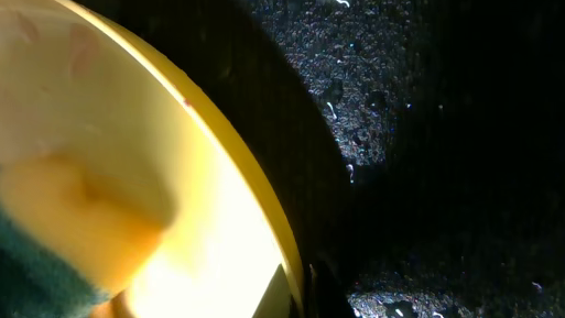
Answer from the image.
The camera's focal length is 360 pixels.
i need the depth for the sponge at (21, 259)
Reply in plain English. It's 0.096 m away.
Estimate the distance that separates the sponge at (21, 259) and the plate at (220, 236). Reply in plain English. 0.052 m
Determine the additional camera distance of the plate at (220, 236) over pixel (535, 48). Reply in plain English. Approximately 0.042 m.
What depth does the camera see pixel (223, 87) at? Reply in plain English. I'd say 0.090 m.
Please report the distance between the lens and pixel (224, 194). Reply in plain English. Maybe 0.097 m.
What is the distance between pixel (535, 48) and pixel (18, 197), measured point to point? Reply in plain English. Approximately 0.132 m.
